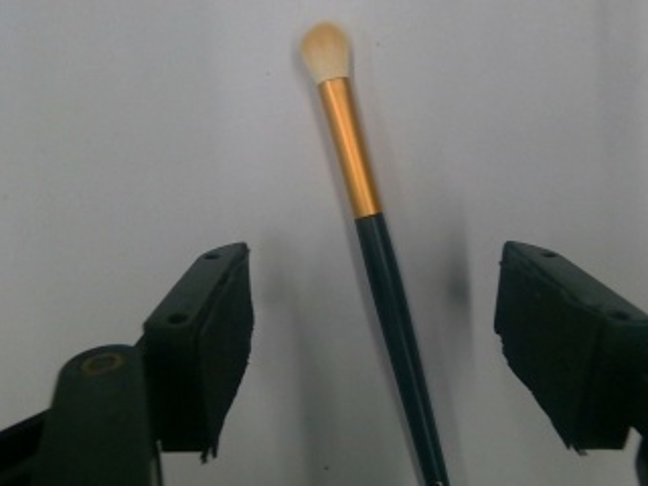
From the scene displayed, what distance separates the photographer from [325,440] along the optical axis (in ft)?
0.405

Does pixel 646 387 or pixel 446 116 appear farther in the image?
pixel 446 116

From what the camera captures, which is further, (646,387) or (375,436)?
(375,436)

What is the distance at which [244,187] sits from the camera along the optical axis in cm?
11.8

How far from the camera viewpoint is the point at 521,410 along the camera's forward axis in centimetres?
12.1

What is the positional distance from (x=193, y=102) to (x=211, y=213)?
0.030m

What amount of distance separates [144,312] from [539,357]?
0.323 feet

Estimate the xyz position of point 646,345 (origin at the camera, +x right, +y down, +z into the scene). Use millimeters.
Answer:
(48, 15, 63)

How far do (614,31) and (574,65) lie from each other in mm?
13

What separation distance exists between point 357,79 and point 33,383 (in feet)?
0.402

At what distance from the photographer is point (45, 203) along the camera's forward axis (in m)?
0.120

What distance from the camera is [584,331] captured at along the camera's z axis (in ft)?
0.220

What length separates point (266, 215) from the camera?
118 millimetres

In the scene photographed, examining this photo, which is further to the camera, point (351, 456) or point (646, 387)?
point (351, 456)

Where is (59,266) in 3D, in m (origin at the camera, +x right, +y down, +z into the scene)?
(-0.072, 0.006, 0.122)

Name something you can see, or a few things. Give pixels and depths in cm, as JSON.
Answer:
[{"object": "white table", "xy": [59, 130], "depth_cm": 11.8}, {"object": "makeup brush", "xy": [383, 264], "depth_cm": 11.1}]

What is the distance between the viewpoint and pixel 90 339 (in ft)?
0.405

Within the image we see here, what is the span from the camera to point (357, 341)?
0.121 meters
